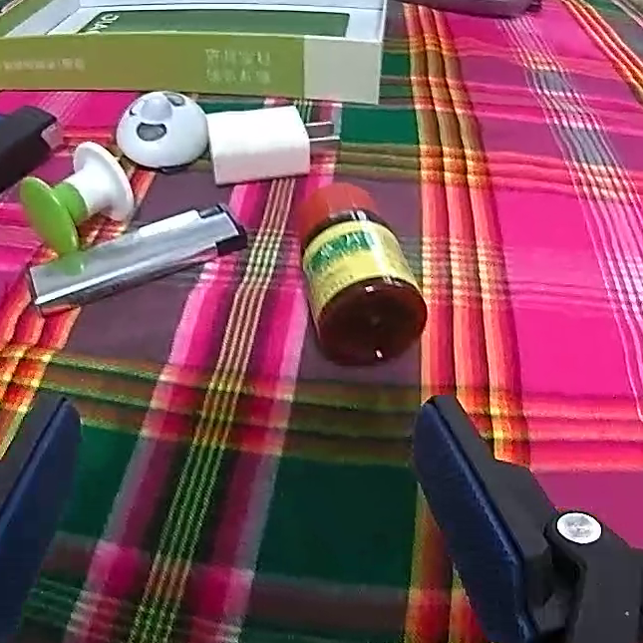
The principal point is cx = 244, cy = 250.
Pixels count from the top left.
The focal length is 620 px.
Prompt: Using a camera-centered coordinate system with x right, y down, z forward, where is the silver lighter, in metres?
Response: [-0.030, 0.000, 0.209]

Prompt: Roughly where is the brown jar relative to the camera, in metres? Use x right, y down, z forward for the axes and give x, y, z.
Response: [0.032, 0.013, 0.160]

